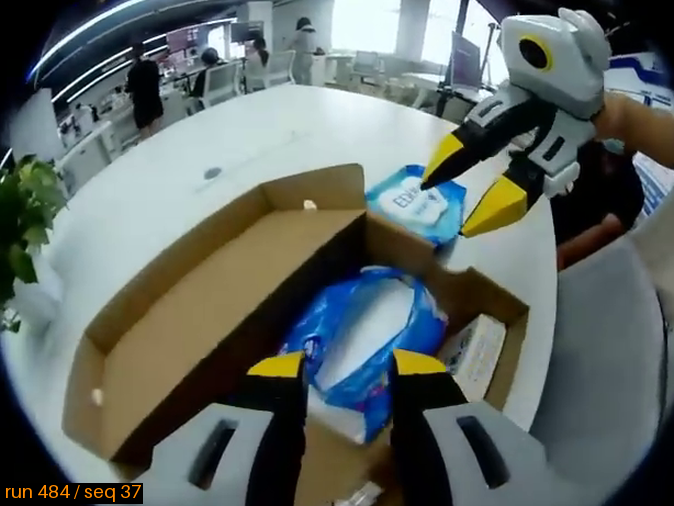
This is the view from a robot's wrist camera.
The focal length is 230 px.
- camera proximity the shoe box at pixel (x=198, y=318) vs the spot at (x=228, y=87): the shoe box at pixel (x=198, y=318)
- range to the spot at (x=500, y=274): 9.8 inches
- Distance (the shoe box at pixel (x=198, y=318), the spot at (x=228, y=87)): 109.5 inches
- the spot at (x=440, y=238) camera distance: 9.3 inches
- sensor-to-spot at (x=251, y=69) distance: 83.1 inches
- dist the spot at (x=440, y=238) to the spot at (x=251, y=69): 126.2 inches
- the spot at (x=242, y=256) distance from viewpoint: 7.8 inches
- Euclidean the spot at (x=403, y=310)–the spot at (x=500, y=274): 7.4 inches
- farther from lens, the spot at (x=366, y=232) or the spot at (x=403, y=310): the spot at (x=366, y=232)
